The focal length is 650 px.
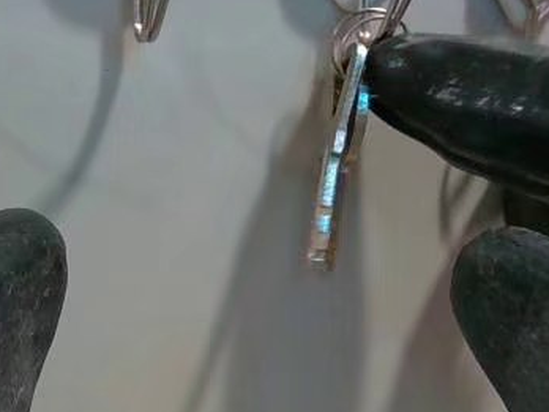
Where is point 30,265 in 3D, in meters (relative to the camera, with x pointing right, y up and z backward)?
(-0.032, -0.008, -0.082)

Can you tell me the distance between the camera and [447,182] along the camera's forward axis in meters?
0.206

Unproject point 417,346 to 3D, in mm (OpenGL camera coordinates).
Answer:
(46, -46, -216)

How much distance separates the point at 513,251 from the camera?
9.2 centimetres

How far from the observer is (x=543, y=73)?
143 millimetres

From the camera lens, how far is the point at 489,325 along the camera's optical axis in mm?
95

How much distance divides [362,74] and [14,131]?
8.6 cm

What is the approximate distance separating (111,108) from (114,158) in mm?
13

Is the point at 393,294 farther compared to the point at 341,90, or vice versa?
the point at 393,294

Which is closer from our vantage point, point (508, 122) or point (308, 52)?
point (508, 122)

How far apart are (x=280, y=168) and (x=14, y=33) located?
7.7cm

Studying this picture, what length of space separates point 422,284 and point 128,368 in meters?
0.096

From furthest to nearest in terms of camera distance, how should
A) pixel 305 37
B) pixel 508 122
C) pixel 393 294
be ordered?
pixel 393 294, pixel 305 37, pixel 508 122

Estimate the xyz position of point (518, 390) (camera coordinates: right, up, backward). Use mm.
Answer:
(32, -25, -90)

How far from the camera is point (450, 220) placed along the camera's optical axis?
21.0cm

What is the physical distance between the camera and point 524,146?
14.4cm

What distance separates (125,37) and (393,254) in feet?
0.342

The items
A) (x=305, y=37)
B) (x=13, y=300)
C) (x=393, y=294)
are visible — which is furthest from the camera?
(x=393, y=294)

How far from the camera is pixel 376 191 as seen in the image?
194mm

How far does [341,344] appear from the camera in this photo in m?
0.202

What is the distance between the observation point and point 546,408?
82 millimetres

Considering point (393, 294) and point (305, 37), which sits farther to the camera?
point (393, 294)

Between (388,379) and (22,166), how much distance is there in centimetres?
13.4
